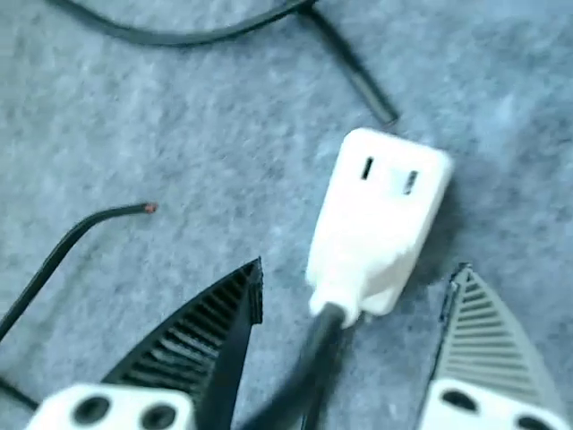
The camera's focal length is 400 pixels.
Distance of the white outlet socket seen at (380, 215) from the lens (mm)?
Close to 115mm.
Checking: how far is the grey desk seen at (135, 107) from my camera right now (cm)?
It's roughly 15.0cm from the lens.
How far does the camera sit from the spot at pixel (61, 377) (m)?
0.180m, roughly.
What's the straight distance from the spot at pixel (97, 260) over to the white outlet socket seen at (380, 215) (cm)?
~11.6cm
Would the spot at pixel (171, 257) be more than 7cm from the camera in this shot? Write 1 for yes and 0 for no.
1
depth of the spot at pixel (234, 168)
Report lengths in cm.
Somewhere near 14.2cm.
